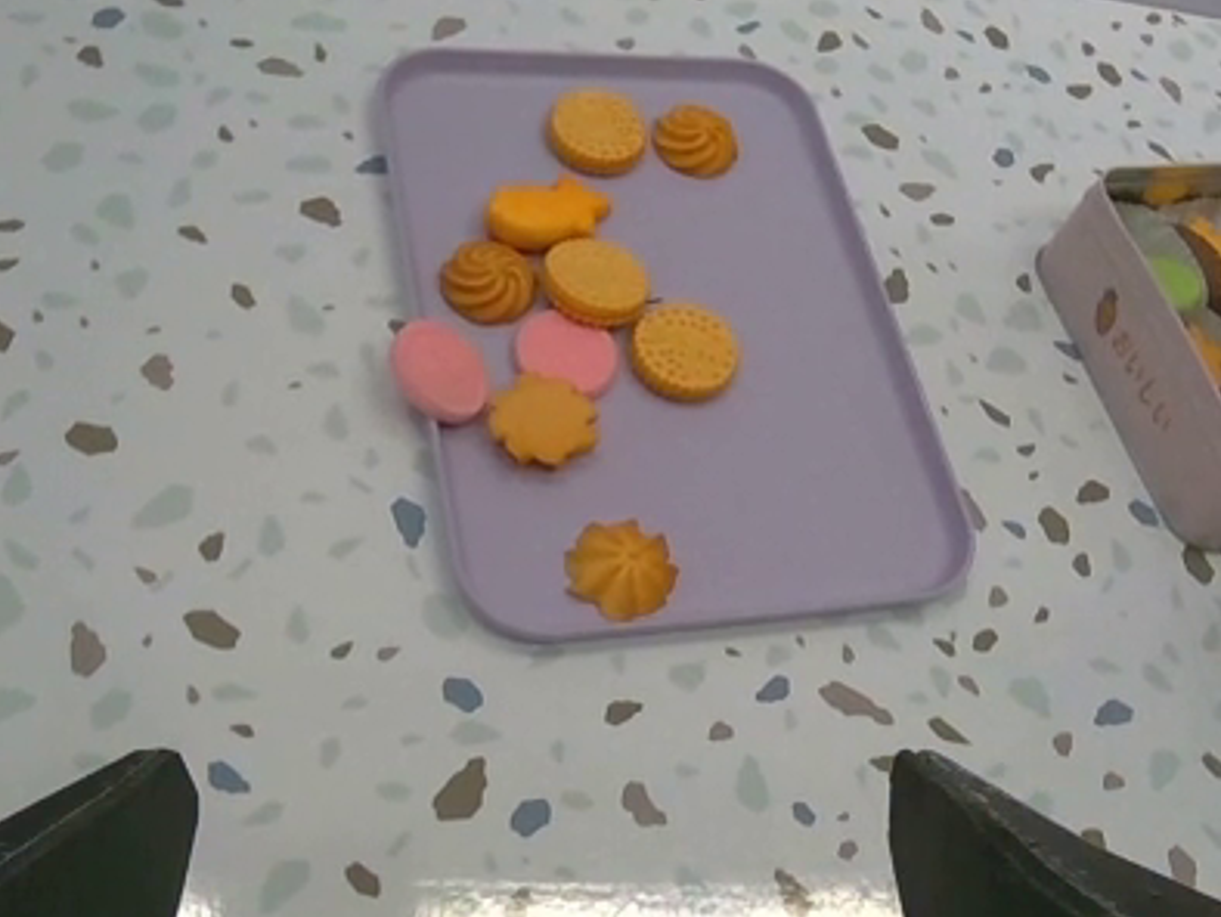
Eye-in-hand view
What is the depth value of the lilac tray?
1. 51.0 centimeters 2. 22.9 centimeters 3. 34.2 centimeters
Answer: 1. 51.0 centimeters
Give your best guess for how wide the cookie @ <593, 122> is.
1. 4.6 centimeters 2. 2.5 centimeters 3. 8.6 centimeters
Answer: 1. 4.6 centimeters
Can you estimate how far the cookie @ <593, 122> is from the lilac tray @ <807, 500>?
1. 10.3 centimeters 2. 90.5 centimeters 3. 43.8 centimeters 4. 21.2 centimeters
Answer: 4. 21.2 centimeters
